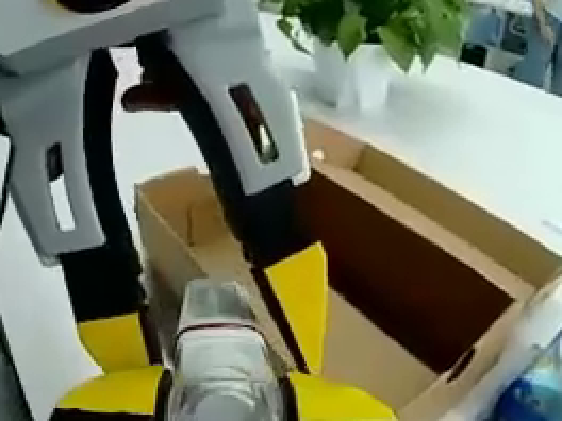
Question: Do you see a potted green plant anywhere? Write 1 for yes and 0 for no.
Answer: 1

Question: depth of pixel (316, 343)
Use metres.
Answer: 0.148

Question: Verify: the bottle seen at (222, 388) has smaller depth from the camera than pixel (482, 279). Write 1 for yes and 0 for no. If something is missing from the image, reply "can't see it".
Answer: 1

